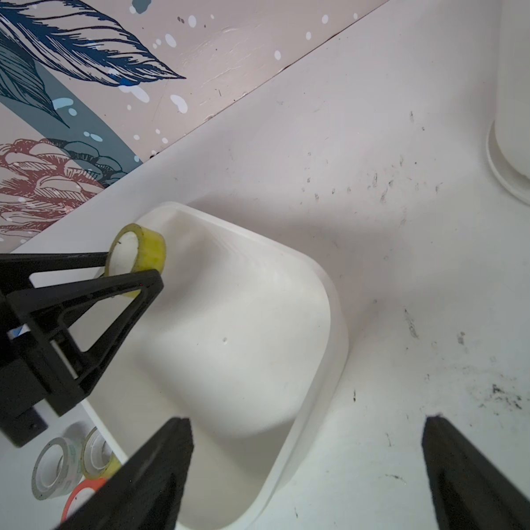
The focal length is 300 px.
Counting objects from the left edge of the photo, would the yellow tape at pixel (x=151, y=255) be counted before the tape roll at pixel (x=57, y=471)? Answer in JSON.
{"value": "no"}
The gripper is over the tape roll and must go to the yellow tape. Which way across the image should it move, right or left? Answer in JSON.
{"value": "right"}
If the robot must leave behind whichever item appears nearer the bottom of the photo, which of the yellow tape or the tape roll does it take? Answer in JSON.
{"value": "the yellow tape"}
